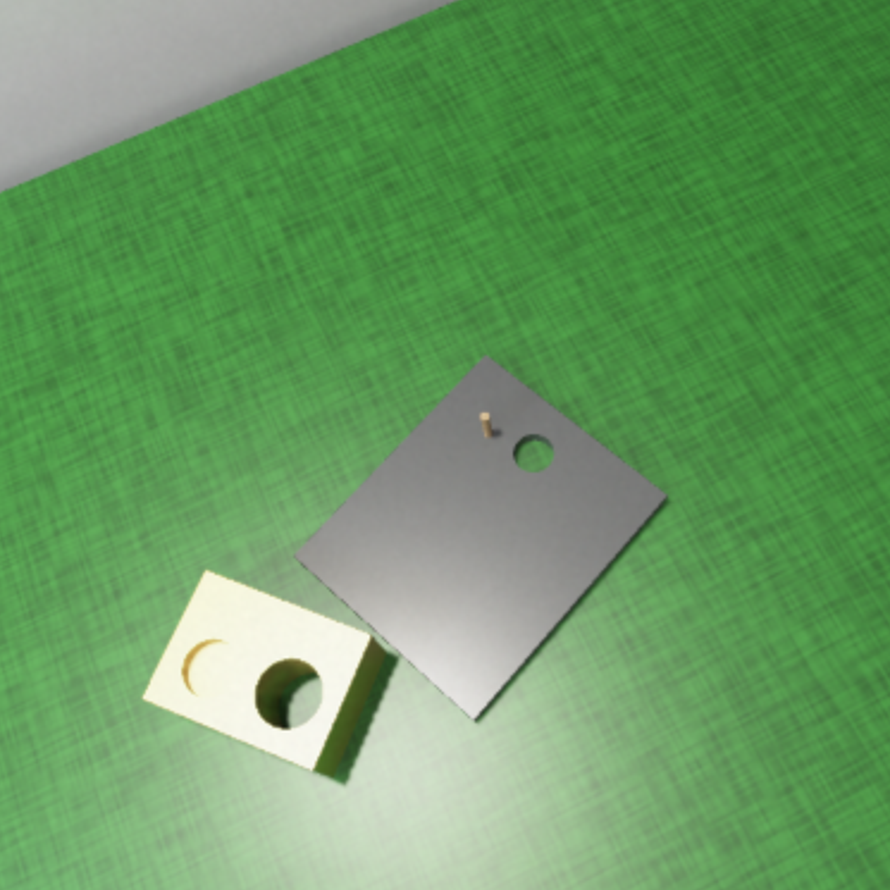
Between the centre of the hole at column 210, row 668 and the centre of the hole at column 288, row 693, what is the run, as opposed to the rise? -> 49 mm.
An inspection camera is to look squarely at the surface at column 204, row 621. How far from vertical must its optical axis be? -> 0 degrees.
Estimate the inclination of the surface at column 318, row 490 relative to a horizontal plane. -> 0 degrees.
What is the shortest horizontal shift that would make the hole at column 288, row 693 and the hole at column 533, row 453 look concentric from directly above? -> 212 mm.
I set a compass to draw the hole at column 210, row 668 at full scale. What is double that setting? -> 34 mm.
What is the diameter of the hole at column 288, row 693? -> 41 mm.
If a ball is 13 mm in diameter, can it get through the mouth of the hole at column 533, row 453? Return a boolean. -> True
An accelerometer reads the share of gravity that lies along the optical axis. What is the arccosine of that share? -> 22 degrees.
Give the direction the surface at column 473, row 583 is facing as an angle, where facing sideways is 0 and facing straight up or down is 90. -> 90 degrees.
